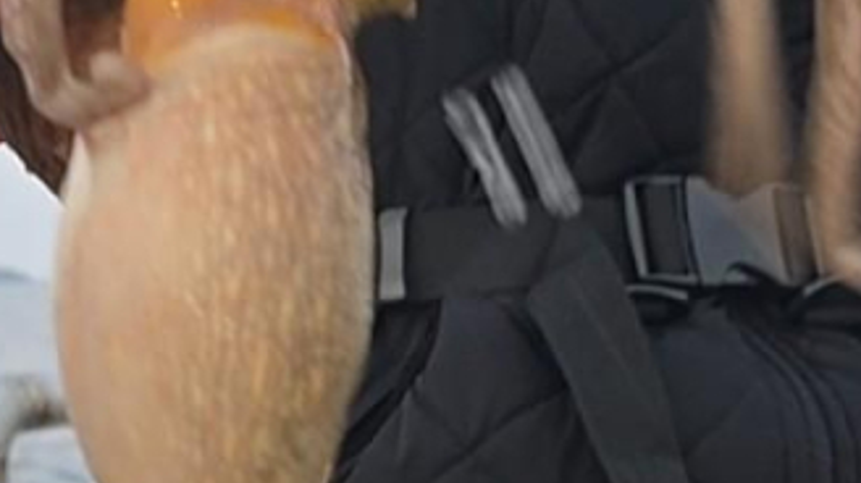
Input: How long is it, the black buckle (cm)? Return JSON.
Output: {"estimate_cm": 7.9}
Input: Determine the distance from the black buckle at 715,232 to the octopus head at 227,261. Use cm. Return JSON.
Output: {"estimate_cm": 50.2}
